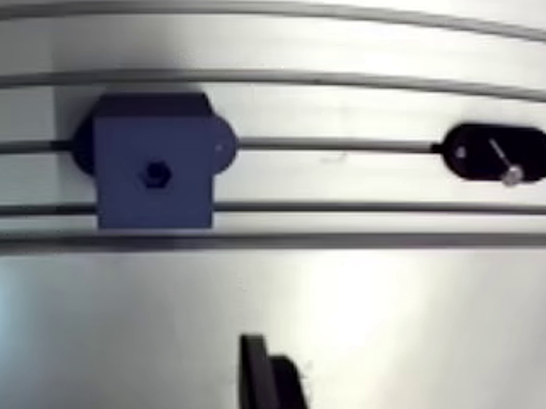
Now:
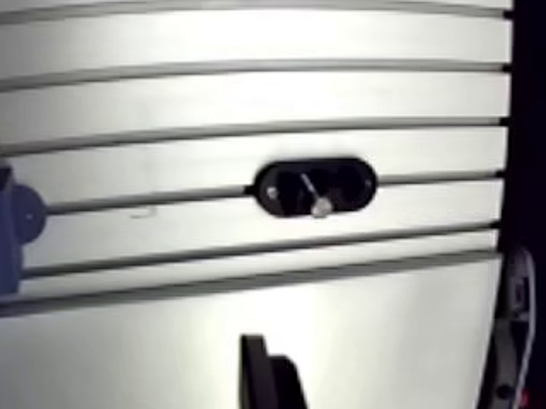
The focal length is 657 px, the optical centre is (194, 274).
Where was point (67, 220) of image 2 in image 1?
[257, 156]
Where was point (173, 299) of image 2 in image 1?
[349, 249]
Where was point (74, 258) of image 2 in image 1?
[259, 195]
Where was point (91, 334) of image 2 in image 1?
[262, 277]
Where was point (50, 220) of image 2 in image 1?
[240, 154]
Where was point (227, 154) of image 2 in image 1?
[421, 108]
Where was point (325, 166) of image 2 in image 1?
[511, 133]
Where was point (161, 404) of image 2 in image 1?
[317, 355]
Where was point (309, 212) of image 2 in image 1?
[498, 178]
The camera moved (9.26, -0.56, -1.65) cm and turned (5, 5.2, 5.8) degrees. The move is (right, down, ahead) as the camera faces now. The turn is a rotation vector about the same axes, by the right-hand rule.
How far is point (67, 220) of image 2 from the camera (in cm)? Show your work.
Same point in image 1: (257, 156)
Lens distortion: small
Without the rotation = (257, 156) rotated by (-5, -5.2, -5.8) degrees = (188, 212)
Shift in x = 188 - 67 = 121 px
Pixels from centre = 188 - 194 = -6 px
Depth = (focal length * move right - pixels from centre * move ahead) / shift = (657 * 9.26 - (-6) * (-1.65)) / 121 = (6083.82 - 9.9) / 121 = 6073.92 / 121 = 50.2 cm
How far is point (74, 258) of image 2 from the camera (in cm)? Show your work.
Same point in image 1: (259, 195)
Lens distortion: small
Without the rotation = (259, 195) rotated by (-5, -5.2, -5.8) degrees = (194, 250)
Shift in x = 194 - 74 = 120 px
Pixels from centre = 194 - 194 = 0 px
Depth = (focal length * move right - pixels from centre * move ahead) / shift = (657 * 9.26 - 0 * (-1.65)) / 120 = (6083.82 - 0) / 120 = 6083.82 / 120 = 50.7 cm
